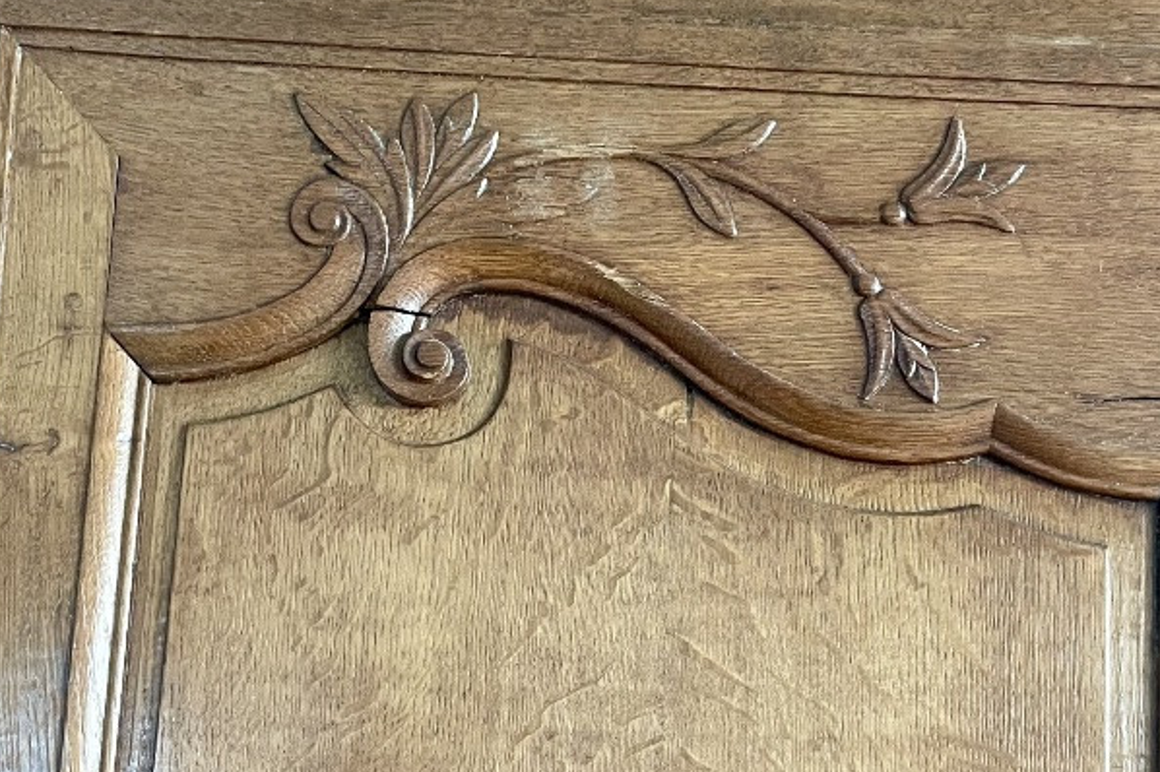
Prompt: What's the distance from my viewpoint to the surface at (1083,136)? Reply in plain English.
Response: The depth at the surface at (1083,136) is 110.6 cm.

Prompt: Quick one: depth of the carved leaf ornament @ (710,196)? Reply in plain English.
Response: The carved leaf ornament @ (710,196) has a depth from the camera of 110.1 cm.

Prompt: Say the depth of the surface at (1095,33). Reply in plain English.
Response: The distance from the camera to the surface at (1095,33) comes out to 111.2 cm.

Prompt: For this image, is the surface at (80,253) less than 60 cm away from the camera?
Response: no

